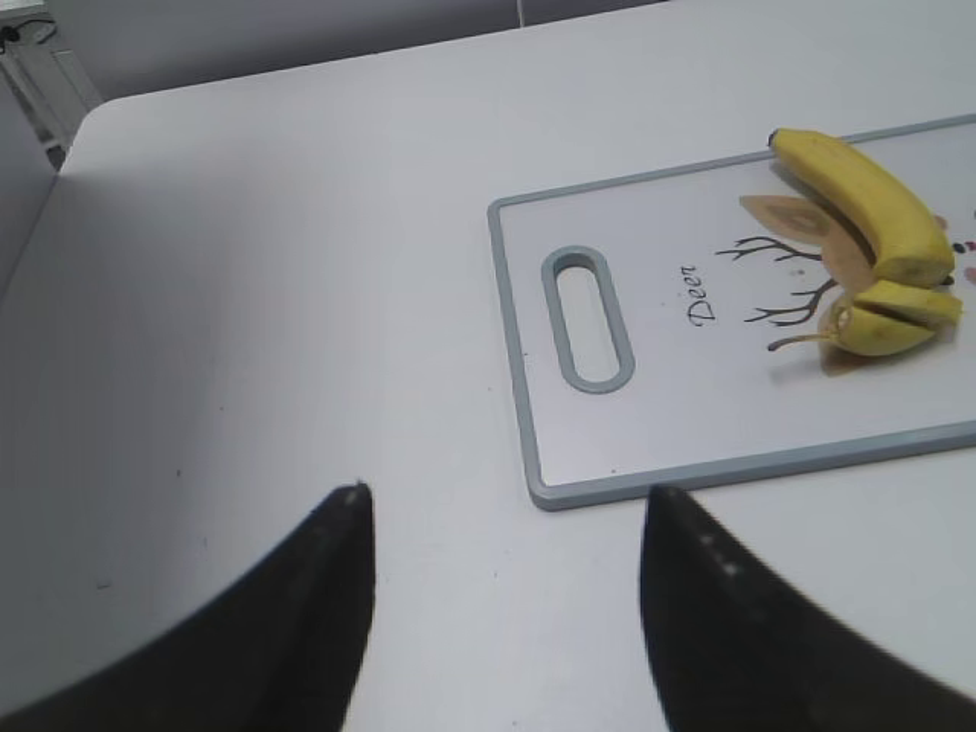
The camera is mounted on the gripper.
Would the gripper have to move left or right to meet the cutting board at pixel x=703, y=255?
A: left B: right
B
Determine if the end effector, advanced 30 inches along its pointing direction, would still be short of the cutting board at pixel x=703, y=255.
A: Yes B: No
B
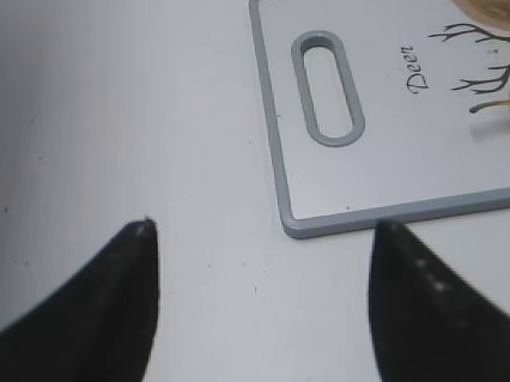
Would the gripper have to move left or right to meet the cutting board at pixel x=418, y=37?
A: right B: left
A
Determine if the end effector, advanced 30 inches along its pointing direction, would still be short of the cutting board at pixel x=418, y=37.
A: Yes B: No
B
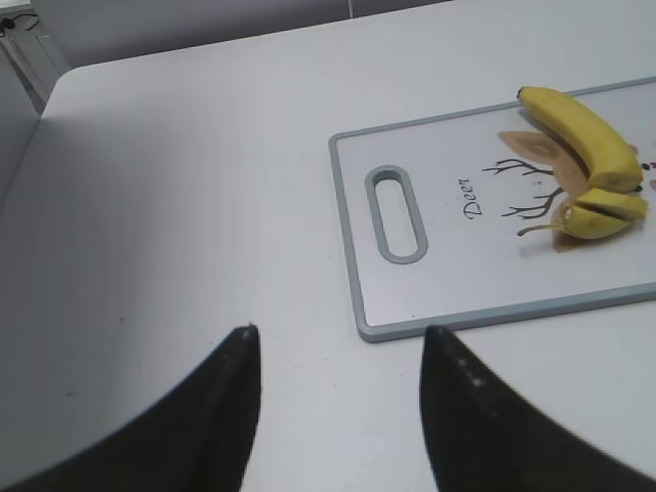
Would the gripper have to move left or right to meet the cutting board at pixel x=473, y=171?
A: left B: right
B
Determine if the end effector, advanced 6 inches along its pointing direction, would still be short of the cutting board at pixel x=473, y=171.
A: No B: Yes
B
